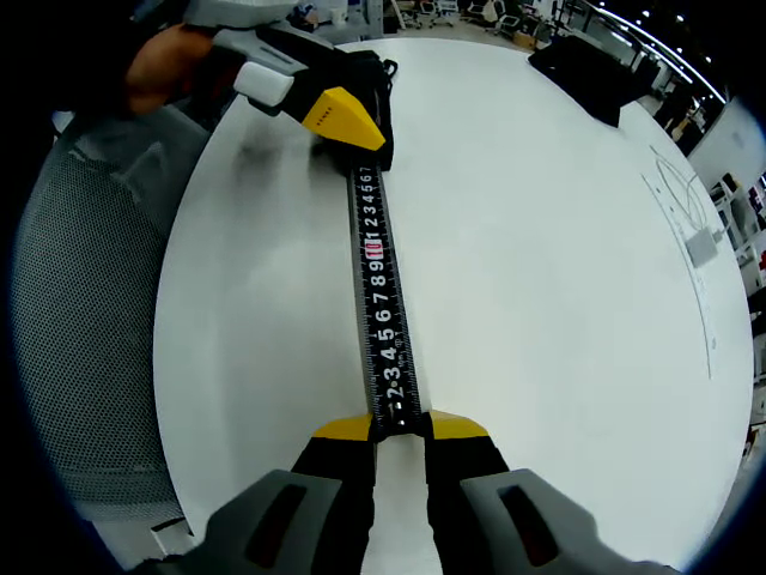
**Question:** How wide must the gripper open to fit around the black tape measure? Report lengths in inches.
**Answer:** 0.9

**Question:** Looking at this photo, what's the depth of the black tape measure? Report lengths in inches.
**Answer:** 4.8

